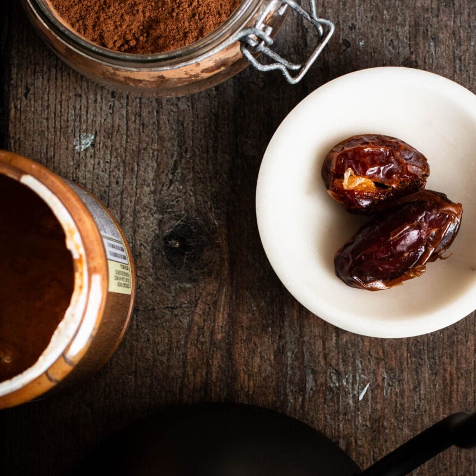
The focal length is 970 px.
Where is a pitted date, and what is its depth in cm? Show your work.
Pixel: (400, 241)
Endpoints: (340, 278), (460, 204)
Apparent size = √((460 − 340)² + (278 − 204)²) = 141 px
True size ≈ 4.5 cm
Depth = focal length × true size / apparent size = 970 × 4.5 / 141 = 31.0 cm
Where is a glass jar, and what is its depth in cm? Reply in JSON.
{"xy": [248, 14], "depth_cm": 30.1}
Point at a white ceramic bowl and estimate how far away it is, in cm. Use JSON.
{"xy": [452, 172], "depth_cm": 32.9}
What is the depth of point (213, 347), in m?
0.342
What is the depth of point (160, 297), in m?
0.342
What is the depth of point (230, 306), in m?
0.341
